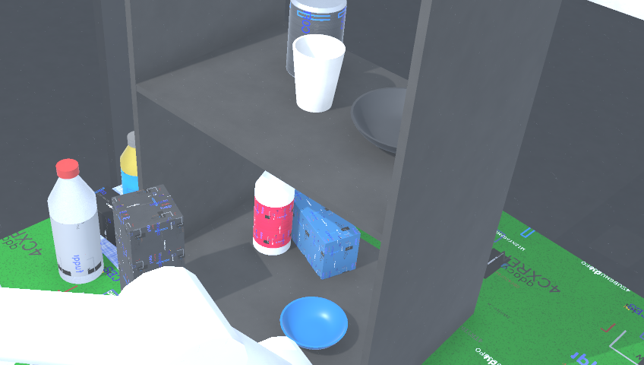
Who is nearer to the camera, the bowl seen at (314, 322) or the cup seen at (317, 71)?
cup
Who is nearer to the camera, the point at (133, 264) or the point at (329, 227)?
point at (133, 264)
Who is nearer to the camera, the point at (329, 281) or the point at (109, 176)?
point at (329, 281)
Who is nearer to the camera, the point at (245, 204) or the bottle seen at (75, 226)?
bottle seen at (75, 226)
